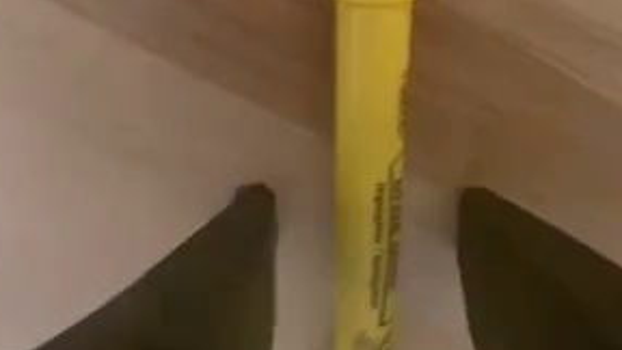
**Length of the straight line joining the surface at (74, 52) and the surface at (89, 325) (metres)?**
About 0.052 m.

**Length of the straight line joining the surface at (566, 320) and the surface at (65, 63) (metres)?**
About 0.077 m.

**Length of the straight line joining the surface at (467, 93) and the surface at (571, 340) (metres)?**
About 0.041 m.

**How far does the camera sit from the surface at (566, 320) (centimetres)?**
About 7.4 cm from the camera.

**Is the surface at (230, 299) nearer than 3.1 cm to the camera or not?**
no

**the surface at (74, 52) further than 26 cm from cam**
no

